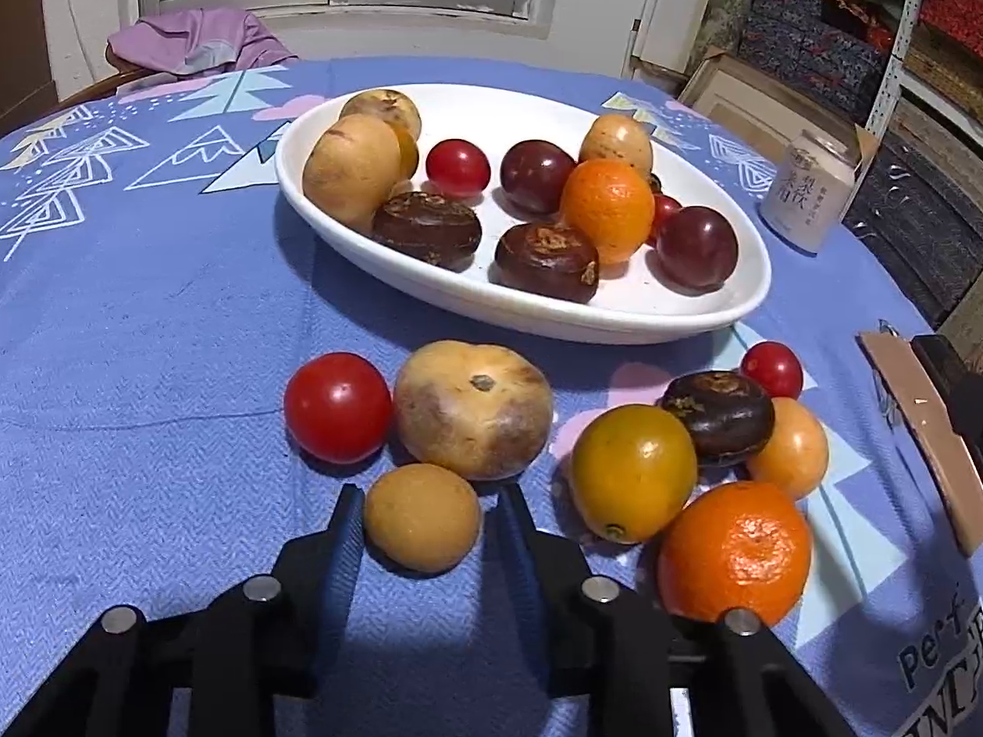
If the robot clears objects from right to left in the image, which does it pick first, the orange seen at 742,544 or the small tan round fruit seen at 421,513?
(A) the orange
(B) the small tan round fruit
(A) the orange
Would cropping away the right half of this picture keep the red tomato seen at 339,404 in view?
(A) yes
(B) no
(A) yes
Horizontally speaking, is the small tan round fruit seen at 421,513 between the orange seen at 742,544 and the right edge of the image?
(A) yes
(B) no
(B) no
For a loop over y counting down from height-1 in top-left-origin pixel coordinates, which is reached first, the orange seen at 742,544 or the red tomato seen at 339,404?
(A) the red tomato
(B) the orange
(B) the orange
